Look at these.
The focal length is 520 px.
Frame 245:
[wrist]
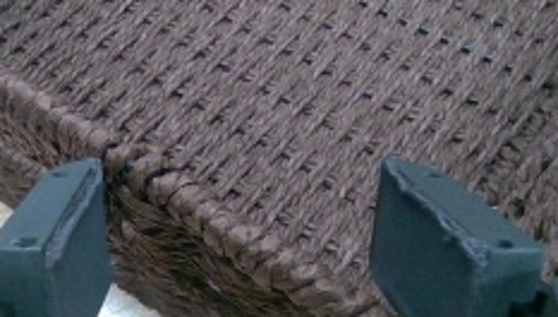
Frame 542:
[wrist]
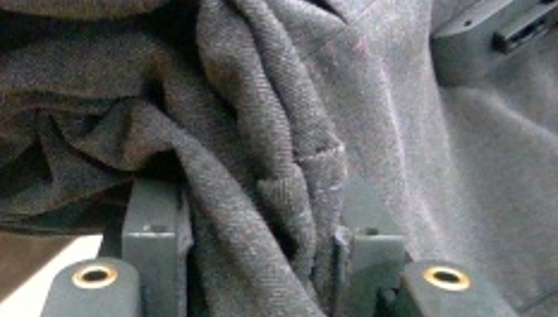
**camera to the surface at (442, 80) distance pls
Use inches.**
7.9

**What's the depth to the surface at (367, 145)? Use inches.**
4.7

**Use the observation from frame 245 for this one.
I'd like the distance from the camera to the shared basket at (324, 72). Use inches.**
10.0

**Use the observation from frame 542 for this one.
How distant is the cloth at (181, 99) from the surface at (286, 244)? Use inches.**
1.2

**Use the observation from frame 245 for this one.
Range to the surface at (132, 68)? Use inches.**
9.6

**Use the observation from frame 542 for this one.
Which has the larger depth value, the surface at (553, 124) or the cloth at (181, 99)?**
surface at (553, 124)

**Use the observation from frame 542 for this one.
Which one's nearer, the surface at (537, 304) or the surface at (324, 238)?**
surface at (324, 238)

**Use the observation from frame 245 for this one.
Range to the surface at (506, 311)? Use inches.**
3.0

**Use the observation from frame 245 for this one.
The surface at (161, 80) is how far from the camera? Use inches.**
9.5

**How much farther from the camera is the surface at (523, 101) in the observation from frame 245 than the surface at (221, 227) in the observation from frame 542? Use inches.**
6.5

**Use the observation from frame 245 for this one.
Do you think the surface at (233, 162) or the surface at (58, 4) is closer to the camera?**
surface at (233, 162)

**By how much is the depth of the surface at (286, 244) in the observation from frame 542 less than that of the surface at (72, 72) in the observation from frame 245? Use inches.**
5.9

